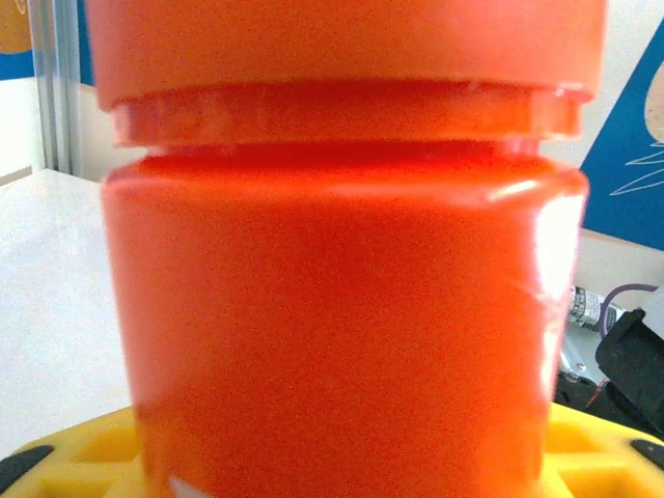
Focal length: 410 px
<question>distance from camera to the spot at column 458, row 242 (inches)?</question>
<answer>It's roughly 1.8 in from the lens.</answer>
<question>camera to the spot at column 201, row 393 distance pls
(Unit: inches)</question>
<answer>About 2.1 in from the camera.</answer>
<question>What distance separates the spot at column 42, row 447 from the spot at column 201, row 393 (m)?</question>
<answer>roughly 0.032 m</answer>
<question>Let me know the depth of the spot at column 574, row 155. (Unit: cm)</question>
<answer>The camera is 57.0 cm from the spot at column 574, row 155.</answer>
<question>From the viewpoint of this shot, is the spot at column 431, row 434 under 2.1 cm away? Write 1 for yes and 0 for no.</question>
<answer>0</answer>
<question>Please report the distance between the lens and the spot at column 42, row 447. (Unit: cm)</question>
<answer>Roughly 6.2 cm.</answer>
